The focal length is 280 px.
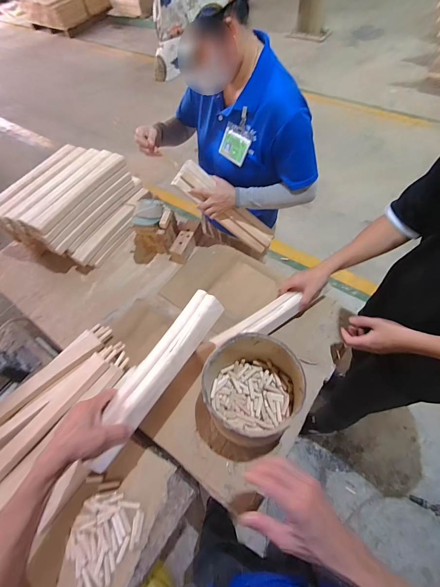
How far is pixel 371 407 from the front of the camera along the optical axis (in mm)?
883

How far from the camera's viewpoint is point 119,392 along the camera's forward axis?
53.2 centimetres

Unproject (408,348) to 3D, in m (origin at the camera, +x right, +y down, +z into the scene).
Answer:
(0.389, 0.113, 0.587)

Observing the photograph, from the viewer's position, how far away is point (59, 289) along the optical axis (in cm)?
95.2

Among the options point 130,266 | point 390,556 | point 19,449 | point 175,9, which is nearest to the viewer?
point 175,9

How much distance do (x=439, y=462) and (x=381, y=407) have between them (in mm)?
706

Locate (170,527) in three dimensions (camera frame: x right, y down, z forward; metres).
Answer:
(-0.107, 0.502, 0.610)

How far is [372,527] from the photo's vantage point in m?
1.158

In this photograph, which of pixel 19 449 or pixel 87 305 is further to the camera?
pixel 87 305

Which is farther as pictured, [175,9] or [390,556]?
[390,556]

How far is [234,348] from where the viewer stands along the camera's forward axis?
28.11 inches

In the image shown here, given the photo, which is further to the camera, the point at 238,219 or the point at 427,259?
the point at 238,219

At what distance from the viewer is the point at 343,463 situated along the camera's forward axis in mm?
1268

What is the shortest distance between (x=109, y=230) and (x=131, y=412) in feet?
2.284

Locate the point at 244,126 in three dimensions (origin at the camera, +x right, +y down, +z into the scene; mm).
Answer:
(63, -439, 749)

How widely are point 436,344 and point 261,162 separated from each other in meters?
0.591

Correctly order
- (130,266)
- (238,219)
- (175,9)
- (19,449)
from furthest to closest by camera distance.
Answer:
(130,266) → (238,219) → (19,449) → (175,9)

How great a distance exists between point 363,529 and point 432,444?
0.471 m

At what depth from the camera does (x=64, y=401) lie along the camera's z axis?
2.246 ft

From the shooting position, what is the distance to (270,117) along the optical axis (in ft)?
2.274

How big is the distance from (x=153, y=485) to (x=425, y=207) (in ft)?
2.766

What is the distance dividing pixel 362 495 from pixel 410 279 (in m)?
1.076

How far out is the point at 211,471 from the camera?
65.8cm
